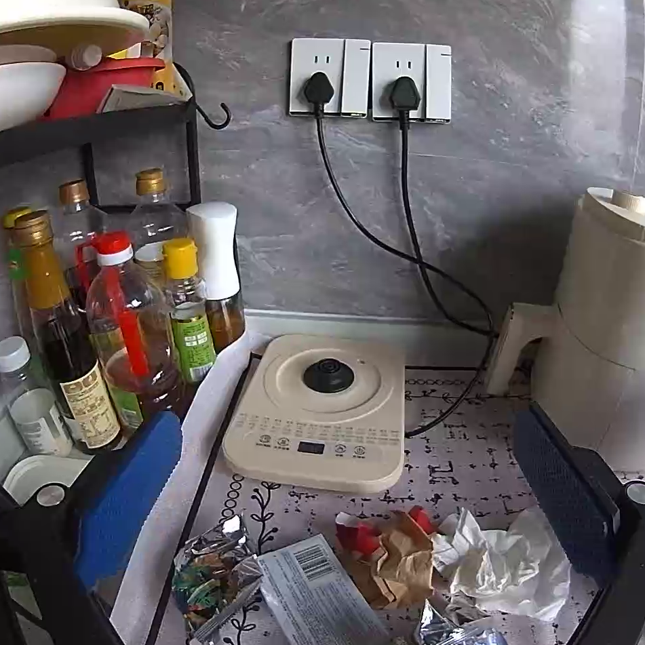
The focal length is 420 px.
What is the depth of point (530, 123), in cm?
42.2
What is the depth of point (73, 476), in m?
0.317
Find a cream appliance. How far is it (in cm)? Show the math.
Pixel: (319, 413)
Edge pixels: (239, 402), (403, 423)
Apparent size = sqrt((403 - 239)^2 + (423 - 402)^2) = 165 px
Physical size: about 17.1 cm
Depth = focal length * physical size / apparent size = 420 * 17.1 / 165 = 43.5 cm
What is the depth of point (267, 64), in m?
0.413
